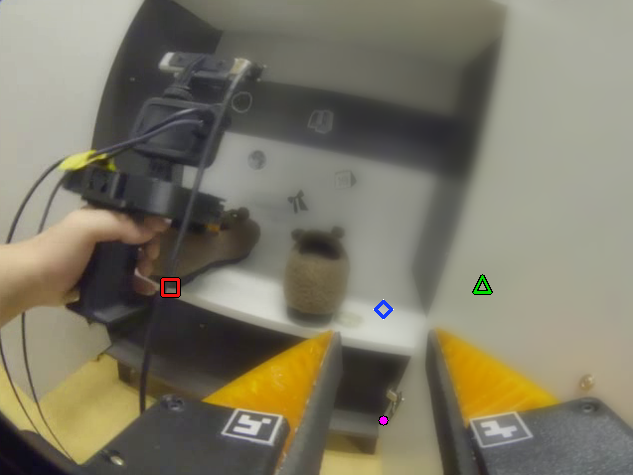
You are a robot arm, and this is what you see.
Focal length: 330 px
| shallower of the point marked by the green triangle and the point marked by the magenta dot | the point marked by the green triangle |
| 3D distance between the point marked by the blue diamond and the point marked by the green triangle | 0.213 m |
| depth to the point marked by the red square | 0.372 m |
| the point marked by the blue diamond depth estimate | 0.422 m |
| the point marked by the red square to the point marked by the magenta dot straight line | 0.348 m |
